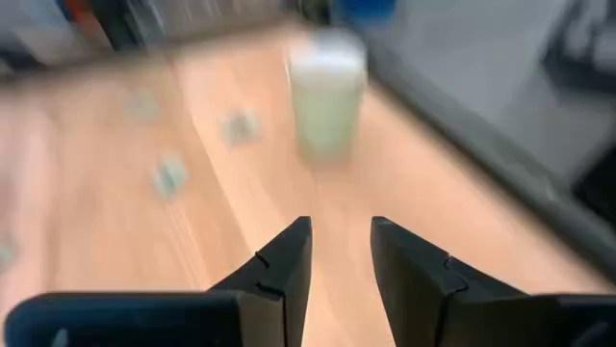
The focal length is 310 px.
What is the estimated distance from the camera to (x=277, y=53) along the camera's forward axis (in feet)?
1.809

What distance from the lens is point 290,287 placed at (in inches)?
2.51

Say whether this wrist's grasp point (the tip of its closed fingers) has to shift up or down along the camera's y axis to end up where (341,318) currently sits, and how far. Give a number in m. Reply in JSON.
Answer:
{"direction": "down", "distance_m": 0.108}

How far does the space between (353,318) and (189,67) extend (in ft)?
1.508

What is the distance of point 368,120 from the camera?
1.452 feet

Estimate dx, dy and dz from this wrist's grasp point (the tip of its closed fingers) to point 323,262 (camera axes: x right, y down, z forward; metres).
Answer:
(0.004, 0.068, 0.200)

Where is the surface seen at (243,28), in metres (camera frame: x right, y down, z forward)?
(-0.128, -0.287, 0.608)

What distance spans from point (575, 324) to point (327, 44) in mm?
358

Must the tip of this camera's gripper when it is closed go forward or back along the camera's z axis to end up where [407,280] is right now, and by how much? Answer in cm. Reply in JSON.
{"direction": "back", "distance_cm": 3.4}

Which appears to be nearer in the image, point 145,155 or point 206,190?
point 206,190

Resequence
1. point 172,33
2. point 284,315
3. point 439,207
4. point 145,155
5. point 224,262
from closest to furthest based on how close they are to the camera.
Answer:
point 284,315 < point 224,262 < point 439,207 < point 145,155 < point 172,33

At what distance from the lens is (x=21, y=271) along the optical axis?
0.299 m

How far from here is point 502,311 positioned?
44mm

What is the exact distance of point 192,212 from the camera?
1.126ft

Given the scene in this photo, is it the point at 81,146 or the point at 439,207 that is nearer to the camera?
the point at 439,207

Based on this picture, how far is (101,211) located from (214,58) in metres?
0.320

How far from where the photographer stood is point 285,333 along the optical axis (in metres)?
0.060

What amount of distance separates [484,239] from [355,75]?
0.222 metres

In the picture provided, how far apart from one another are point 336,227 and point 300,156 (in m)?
0.110

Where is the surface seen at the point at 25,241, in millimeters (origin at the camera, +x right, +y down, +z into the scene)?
(-292, 68, 319)

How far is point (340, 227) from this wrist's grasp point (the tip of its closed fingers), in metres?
0.228

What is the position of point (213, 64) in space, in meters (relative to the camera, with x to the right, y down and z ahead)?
(-0.162, -0.189, 0.529)

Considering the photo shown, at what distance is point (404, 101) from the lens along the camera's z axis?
470 mm

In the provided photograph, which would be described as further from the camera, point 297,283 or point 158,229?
point 158,229

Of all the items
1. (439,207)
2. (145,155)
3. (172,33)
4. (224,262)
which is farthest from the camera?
(172,33)

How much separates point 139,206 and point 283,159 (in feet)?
0.570

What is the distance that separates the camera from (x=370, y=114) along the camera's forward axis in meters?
0.450
